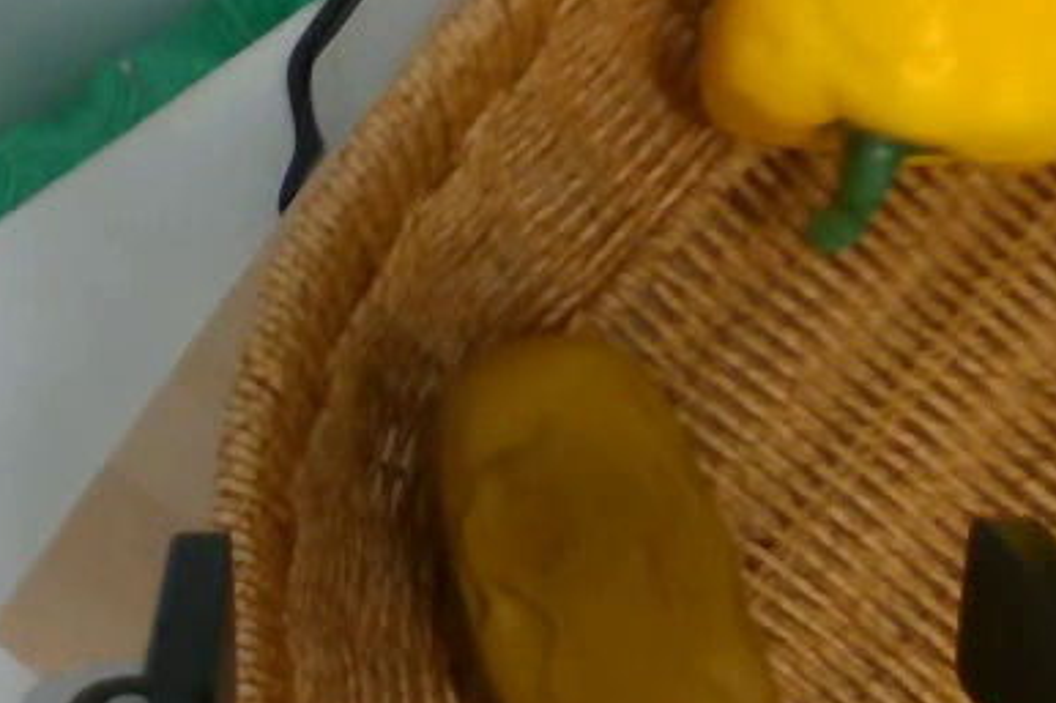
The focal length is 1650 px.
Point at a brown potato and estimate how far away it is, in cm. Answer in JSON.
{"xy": [595, 578], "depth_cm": 28.1}
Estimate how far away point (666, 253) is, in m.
0.351
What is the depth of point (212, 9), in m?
0.649
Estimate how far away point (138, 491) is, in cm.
35.7
